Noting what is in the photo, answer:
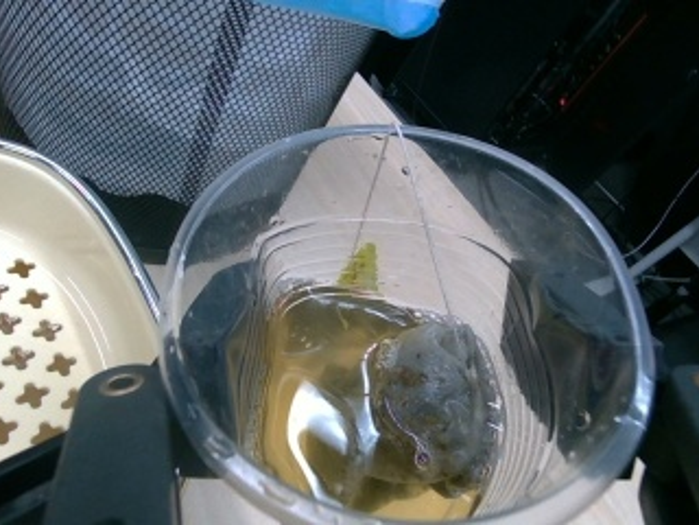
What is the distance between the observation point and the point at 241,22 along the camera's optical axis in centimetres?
18.7

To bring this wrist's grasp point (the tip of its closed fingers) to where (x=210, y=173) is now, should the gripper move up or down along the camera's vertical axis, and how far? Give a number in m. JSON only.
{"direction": "up", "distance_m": 0.054}

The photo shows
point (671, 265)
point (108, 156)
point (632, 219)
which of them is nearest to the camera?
point (108, 156)

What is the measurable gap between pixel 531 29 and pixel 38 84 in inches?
64.88

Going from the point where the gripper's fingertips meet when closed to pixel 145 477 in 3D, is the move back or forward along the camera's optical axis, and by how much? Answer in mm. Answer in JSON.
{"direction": "back", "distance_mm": 60}

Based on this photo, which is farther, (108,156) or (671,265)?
(671,265)

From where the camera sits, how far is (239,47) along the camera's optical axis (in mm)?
198

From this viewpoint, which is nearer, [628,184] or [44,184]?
[44,184]

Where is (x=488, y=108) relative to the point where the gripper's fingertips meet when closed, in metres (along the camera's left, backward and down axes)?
(-0.492, -1.604, -0.563)

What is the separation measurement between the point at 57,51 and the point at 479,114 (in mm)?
1714

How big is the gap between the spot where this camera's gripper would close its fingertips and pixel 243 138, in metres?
0.156

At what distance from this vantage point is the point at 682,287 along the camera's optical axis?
0.894 m

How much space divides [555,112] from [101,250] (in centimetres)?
215.0

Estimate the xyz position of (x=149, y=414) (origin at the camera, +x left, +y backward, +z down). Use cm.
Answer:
(2.7, -6.3, 2.0)

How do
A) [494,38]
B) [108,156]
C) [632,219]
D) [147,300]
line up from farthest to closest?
[632,219] > [494,38] > [108,156] > [147,300]

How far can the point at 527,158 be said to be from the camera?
6.942ft

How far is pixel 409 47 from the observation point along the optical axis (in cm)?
178.0

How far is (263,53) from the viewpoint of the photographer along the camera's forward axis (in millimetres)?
204

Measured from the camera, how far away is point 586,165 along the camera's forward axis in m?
1.725

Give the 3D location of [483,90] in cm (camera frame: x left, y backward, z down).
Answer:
(-47.9, -169.7, -61.3)

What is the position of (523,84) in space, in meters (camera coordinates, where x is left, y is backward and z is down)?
(-0.597, -1.634, -0.613)

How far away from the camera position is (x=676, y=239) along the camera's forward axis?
172.3 cm

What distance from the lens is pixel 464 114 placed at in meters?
1.773

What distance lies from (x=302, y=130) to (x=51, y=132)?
0.126 m

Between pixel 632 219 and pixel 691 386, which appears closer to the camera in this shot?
pixel 691 386

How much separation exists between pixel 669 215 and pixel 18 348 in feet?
7.094

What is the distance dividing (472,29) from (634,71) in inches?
23.40
